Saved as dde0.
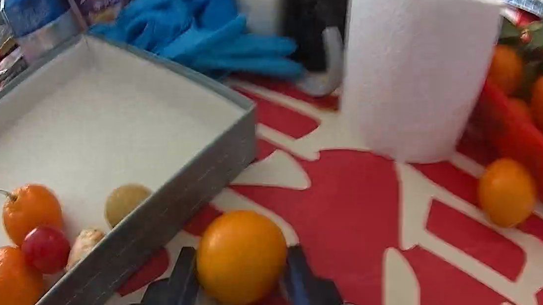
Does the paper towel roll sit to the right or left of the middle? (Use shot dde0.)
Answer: Right.
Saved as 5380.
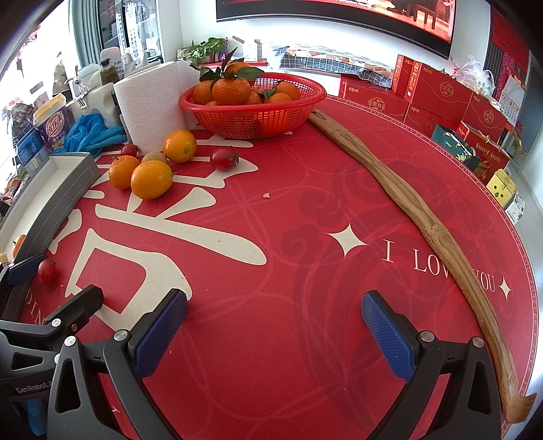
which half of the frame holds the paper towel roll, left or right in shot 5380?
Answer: Left.
